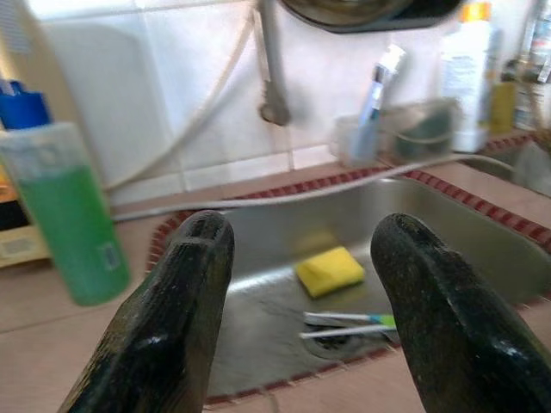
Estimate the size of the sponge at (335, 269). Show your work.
Real size ≈ 9.8 cm
Edge pixels: (300, 282), (357, 262)
Size in the image = √((357 − 300)² + (282 − 262)²) = 60 px
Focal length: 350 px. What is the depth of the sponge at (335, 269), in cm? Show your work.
Depth = focal length × real size / size in the image = 350 × 9.8 / 60 = 57.2 cm
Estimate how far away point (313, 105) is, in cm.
58.4
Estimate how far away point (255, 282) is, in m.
0.561
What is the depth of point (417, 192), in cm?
52.8
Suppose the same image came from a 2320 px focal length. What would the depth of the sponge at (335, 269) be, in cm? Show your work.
Depth = focal length × real size / size in the image = 2320 × 9.8 / 60 = 378.9 cm
